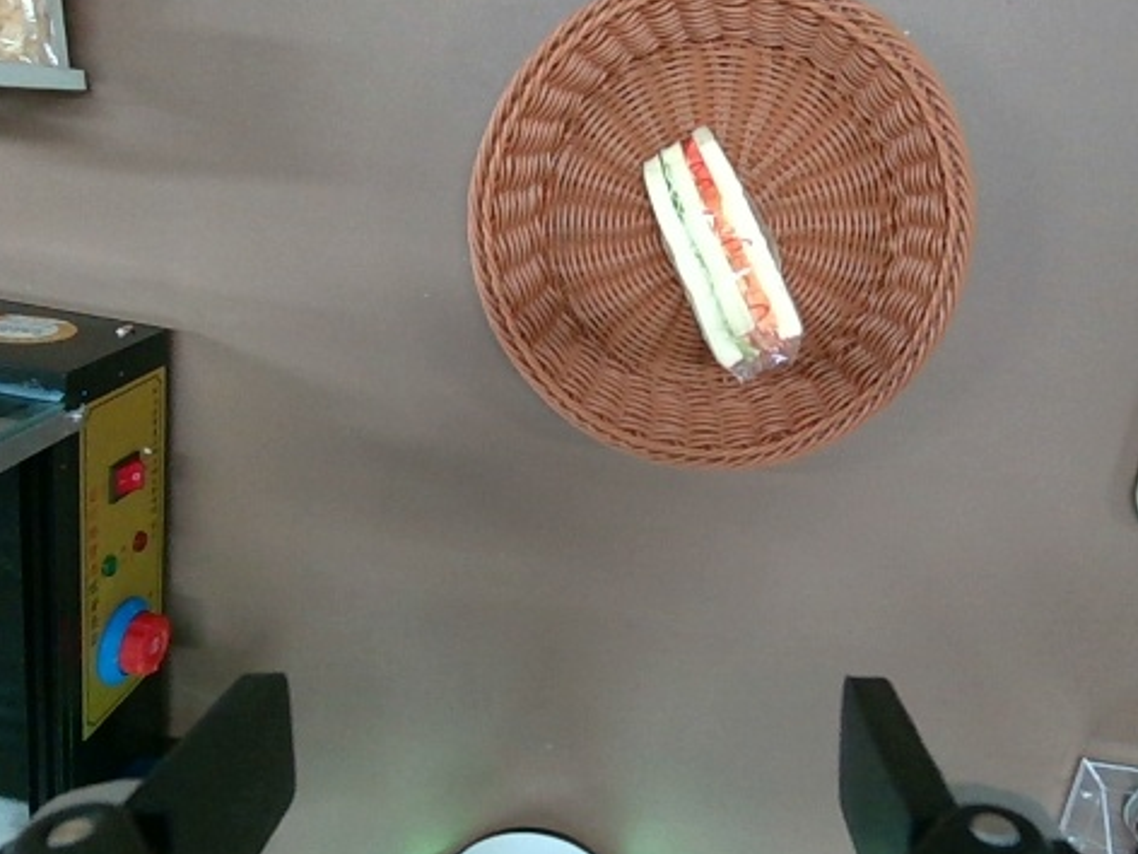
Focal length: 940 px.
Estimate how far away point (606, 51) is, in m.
0.54
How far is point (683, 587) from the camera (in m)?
0.67
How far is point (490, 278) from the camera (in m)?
0.56
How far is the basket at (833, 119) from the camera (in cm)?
54.1
